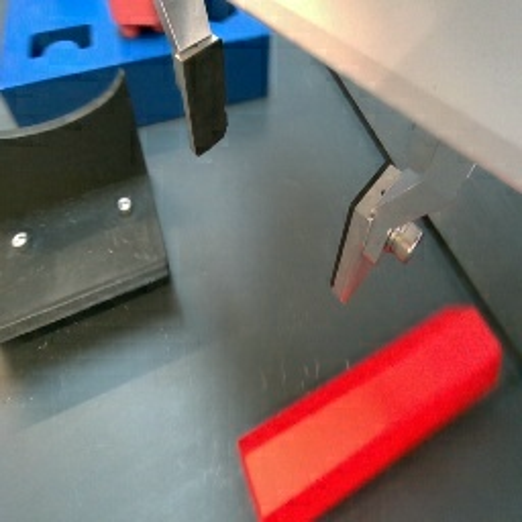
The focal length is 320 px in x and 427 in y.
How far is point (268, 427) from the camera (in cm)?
16.4
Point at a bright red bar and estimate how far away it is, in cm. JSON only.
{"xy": [319, 449], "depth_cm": 15.3}
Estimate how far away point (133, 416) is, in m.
0.192
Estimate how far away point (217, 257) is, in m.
0.242
